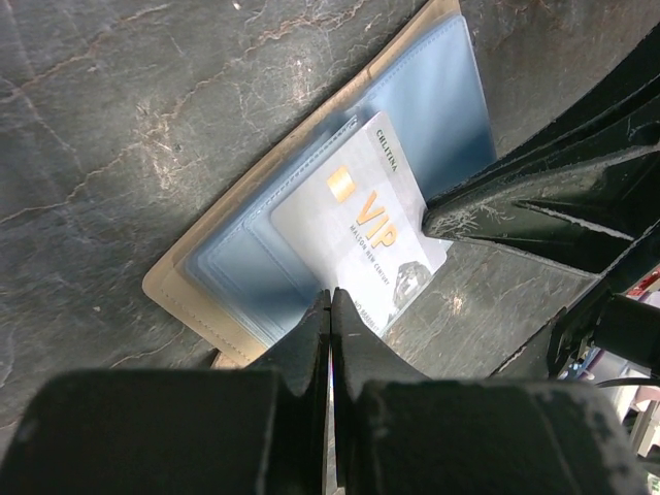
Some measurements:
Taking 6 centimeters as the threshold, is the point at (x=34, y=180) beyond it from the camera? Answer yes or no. yes
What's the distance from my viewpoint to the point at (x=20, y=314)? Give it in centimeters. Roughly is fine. 10 centimeters
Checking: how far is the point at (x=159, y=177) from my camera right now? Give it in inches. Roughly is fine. 4 inches
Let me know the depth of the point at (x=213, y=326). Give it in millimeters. 133 millimeters
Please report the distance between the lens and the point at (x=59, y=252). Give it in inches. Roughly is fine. 4 inches
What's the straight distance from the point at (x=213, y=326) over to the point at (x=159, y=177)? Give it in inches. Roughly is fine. 2 inches
